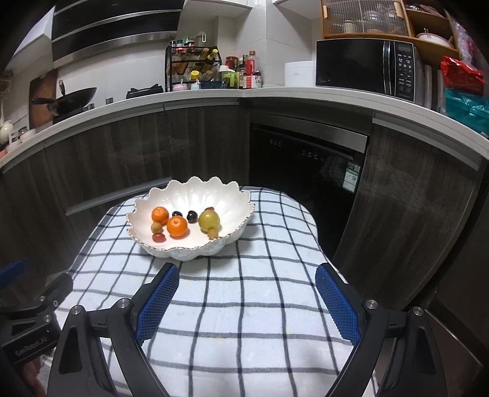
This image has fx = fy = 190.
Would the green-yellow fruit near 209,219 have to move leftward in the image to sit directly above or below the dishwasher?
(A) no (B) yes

A

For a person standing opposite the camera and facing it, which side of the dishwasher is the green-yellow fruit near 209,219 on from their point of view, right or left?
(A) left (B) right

B

